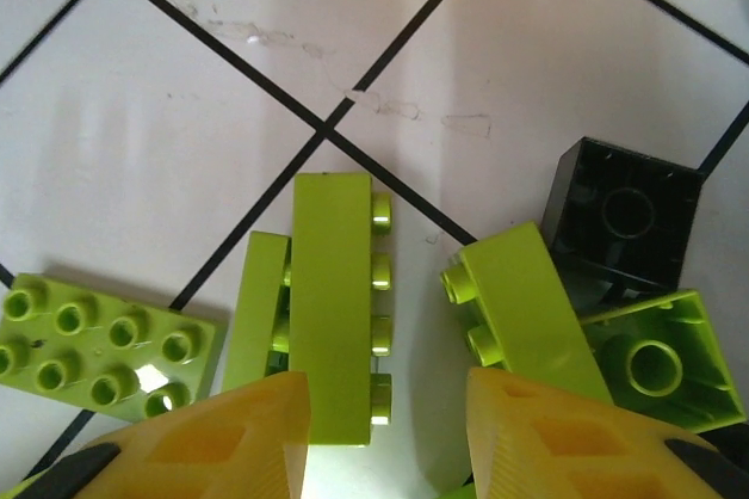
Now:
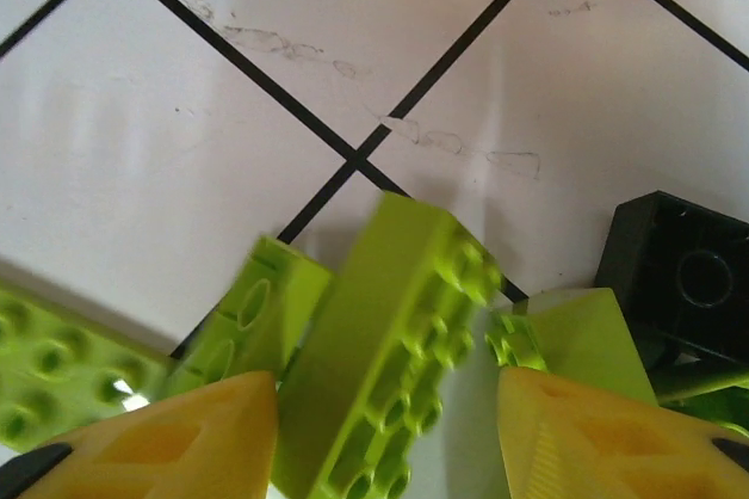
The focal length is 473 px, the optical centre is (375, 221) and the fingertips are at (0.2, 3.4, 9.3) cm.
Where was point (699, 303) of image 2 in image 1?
[623, 235]
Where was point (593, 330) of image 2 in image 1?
[522, 264]
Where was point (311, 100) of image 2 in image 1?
[284, 80]
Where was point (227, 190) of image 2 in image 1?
[214, 163]
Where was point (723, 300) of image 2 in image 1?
[645, 231]
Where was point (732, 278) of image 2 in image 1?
[654, 211]
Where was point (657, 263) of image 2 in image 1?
[584, 201]
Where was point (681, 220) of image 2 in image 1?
[609, 162]
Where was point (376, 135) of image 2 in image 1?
[341, 107]
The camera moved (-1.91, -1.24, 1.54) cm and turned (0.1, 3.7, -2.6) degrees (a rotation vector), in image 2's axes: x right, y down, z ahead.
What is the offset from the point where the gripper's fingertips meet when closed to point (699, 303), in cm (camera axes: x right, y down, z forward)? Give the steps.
Same point in image 1: (623, 235)
Lens distortion: small
With the camera's turn undone = (623, 235) rotated by (-0.1, -3.7, 2.6) degrees = (584, 246)
Parallax in x = 584 - 699 = -115 px
Pixels from centre = 584 - 375 = 209 px
Depth = (focal length × move right - pixels from centre × move ahead) / parallax = (473 × (-1.91) - 209 × 1.54) / (-115) = (-903.43 - 321.86) / (-115) = -1225.29 / (-115) = 10.7 cm
Right of the camera ≈ 7.5 cm
Down from the camera ≈ 1.9 cm
From the fingertips = (right, down, depth) - fingertips = (7.5, 1.9, 10.7) - (0.2, 3.4, 9.3) = (7.3, -1.5, 1.4) cm
Between the fingers? no
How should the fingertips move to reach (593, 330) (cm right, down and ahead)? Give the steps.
Same point in image 1: (522, 264)
Lens distortion: small
With the camera's turn undone = (522, 264) rotated by (-0.1, -3.7, 2.6) degrees = (487, 270)
Parallax in x = 487 - 593 = -106 px
Pixels from centre = 487 - 375 = 112 px
Depth = (focal length × move right - pixels from centre × move ahead) / parallax = (473 × (-1.91) - 112 × 1.54) / (-106) = (-903.43 - 172.48) / (-106) = -1075.91 / (-106) = 10.2 cm
Right of the camera = (x - centre x) × depth / focal length = (593 - 375) × 10.2 / 473 = 4.7 cm
Down from the camera = (y - centre y) × depth / focal length = (330 - 221) × 10.2 / 473 = 2.4 cm
From the fingertips = (right, down, depth) - fingertips = (4.7, 2.4, 10.2) - (0.2, 3.4, 9.3) = (4.5, -1.0, 0.9) cm
Between the fingers? maybe
